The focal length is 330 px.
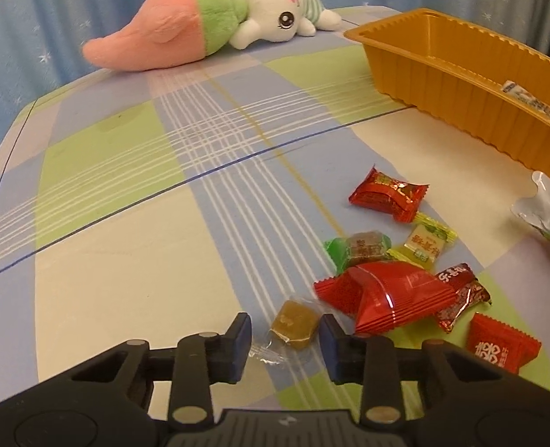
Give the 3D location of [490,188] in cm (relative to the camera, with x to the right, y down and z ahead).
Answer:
(17.1, -3.0, 22.2)

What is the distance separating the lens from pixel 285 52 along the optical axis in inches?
16.24

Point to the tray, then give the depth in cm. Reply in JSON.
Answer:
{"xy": [473, 105], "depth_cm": 23.2}

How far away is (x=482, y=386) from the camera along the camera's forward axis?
0.194 ft

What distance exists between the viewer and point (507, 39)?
0.293 m

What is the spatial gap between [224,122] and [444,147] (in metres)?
0.204

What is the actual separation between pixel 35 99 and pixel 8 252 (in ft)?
1.541

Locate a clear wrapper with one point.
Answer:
(296, 326)

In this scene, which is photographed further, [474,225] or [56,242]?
[56,242]

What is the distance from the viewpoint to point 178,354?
0.086m

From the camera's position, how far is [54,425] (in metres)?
0.047

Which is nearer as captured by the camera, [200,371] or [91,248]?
[200,371]

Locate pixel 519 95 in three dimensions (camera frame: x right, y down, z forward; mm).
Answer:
(271, -149, 275)

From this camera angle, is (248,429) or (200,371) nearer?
(248,429)

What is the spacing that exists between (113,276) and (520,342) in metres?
0.248

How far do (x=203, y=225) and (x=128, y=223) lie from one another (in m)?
0.061

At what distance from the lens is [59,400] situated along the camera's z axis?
0.179 ft

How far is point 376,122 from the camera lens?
0.285 meters

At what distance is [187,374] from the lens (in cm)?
7.5
